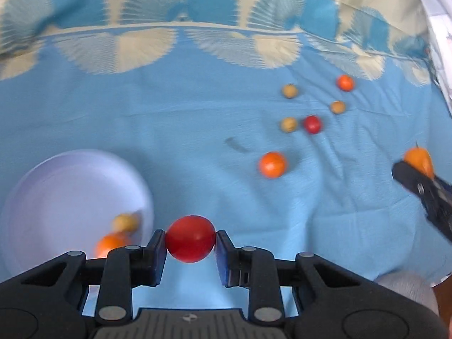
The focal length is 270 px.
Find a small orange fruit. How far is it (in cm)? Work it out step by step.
Position in the image: (273, 165)
Edges: (273, 152), (273, 178)
Size in the image = 178 - 152 = 26 px
Real size ≈ 3.6 cm
Depth = focal length × real size / size in the image = 270 × 3.6 / 26 = 37.4 cm
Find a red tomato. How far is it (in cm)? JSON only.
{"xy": [190, 239], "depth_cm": 13.0}
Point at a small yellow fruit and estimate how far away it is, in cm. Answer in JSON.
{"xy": [288, 125], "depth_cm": 39.5}
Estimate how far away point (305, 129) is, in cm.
41.0
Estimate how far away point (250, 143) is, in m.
0.388
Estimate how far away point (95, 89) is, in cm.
41.8
